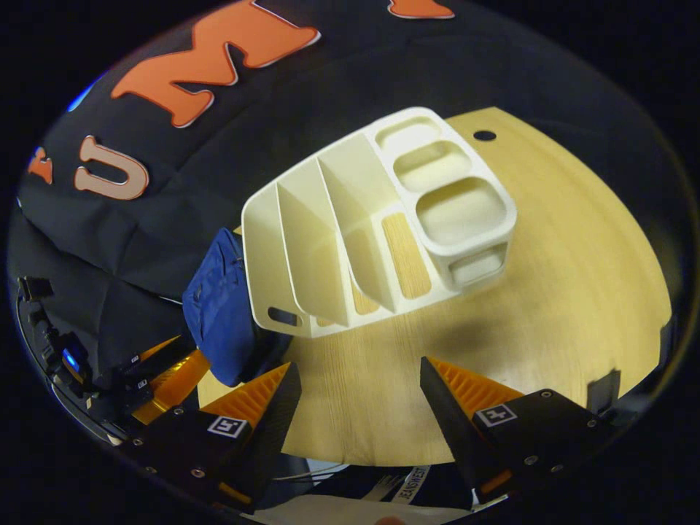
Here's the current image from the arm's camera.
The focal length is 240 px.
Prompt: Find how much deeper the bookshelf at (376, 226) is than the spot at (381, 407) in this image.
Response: Along the optical axis, the bookshelf at (376, 226) lies beyond the spot at (381, 407) by 141 millimeters.

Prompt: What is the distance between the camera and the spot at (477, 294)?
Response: The camera depth at the spot at (477, 294) is 284 millimeters.

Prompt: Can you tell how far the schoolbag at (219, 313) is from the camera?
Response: Relative to the camera, the schoolbag at (219, 313) sits at a depth of 433 millimeters.

